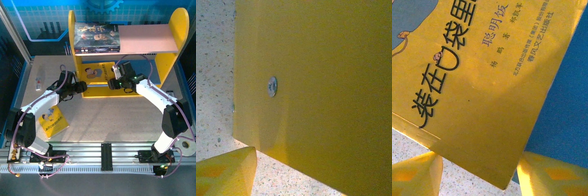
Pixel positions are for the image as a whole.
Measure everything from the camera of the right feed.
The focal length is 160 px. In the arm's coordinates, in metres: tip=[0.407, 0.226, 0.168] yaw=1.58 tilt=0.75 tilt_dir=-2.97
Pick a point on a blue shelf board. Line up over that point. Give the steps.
Blue shelf board: pixel (574, 102)
Going straight down, the gripper lands at: (479, 159)
Offset right in the image ≈ 0.059 m
Offset up in the image ≈ 0.032 m
Image right, in the arm's axes = (cos(yaw), sin(yaw)) = (cos(1.58), sin(1.58)) = (-0.009, 1.000)
Image up, in the arm's axes = (-sin(yaw), cos(yaw)) = (-1.000, -0.009)
Move = offset right × image right + offset up × image up = 0.059 × (-0.009, 1.000) + 0.032 × (-1.000, -0.009) = (-0.033, 0.059) m
Goal = tip + move = (0.407, 0.226) + (-0.033, 0.059) = (0.374, 0.285) m
Distance to move = √((-0.033)² + 0.059²) = 0.068 m
Lined up already (within 0.02 m)? 0.068 ≥ 0.02, so no
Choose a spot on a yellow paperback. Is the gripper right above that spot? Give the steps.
Yellow paperback: pixel (468, 81)
Going straight down, the gripper lands at: (479, 159)
Offset right in the image ≈ -0.003 m
Offset up in the image ≈ 0.040 m
Image right, in the arm's axes = (cos(yaw), sin(yaw)) = (cos(1.58), sin(1.58)) = (-0.009, 1.000)
Image up, in the arm's axes = (-sin(yaw), cos(yaw)) = (-1.000, -0.009)
Move = offset right × image right + offset up × image up = -0.003 × (-0.009, 1.000) + 0.040 × (-1.000, -0.009) = (-0.040, -0.003) m
Goal = tip + move = (0.407, 0.226) + (-0.040, -0.003) = (0.367, 0.223) m
Distance to move = √((-0.040)² + (-0.003)²) = 0.040 m
Lined up (within 0.02 m)? 0.040 ≥ 0.02, so no
